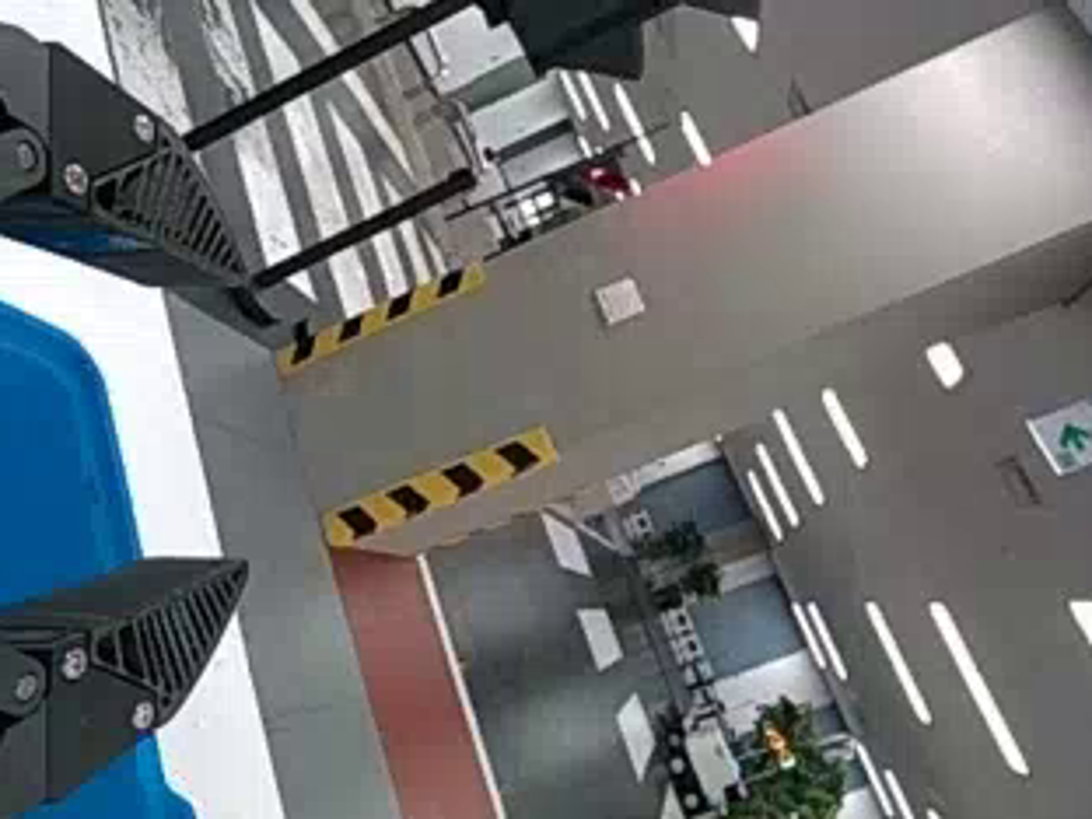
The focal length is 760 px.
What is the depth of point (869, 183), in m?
2.27
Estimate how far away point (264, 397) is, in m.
2.48
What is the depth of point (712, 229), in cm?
236.5
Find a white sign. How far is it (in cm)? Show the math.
Pixel: (1076, 435)
Opposite edges: (1064, 407), (1087, 465)
Size in pixels = √((1087 - 1064)² + (465 - 407)²) = 62 px
Physical size ≈ 22.7 cm
Distance from the camera = focal length × physical size / size in pixels = 760 × 22.7 / 62 = 278.3 cm
